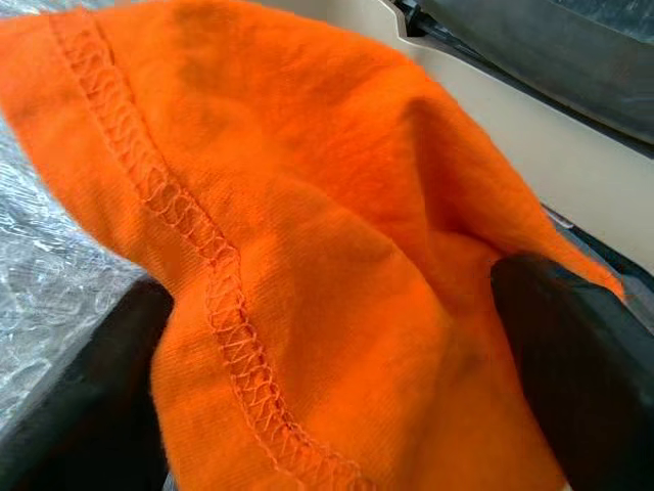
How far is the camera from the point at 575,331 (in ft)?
0.220

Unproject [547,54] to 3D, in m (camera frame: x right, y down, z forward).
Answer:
(0.153, -0.128, 0.281)

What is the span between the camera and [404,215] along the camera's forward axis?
88 mm

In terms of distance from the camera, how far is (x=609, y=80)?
0.855 ft

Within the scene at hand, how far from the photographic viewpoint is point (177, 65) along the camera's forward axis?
0.229 ft

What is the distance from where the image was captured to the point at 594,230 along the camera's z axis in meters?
0.304

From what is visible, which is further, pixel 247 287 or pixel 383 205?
pixel 383 205

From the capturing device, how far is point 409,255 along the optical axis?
0.089 meters

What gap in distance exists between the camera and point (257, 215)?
0.064 m

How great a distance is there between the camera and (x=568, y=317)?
0.069 m

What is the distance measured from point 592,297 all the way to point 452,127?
0.042 m

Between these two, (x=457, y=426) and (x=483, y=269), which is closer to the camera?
(x=457, y=426)

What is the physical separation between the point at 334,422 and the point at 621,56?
0.990 ft

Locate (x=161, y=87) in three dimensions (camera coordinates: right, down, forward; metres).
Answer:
(-0.027, -0.025, 0.067)

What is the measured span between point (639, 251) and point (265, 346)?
0.322m

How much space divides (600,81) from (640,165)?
0.061m

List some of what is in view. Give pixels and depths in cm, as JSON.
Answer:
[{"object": "orange cloth", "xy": [306, 257], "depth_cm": 6.6}]
